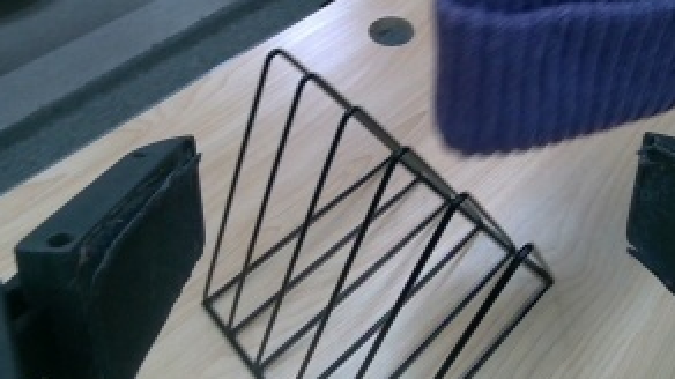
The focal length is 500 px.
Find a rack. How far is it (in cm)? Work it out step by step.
Location: (375, 285)
Opposite edges: (231, 186), (469, 376)
Size in the image = sqrt((469 - 231)^2 + (376 - 186)^2) = 305 px
Actual size ≈ 22.8 cm
Distance = focal length * actual size / size in the image = 500 * 22.8 / 305 = 37.4 cm
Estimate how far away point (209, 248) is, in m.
0.377
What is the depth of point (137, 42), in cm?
141.9
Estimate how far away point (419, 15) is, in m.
0.553
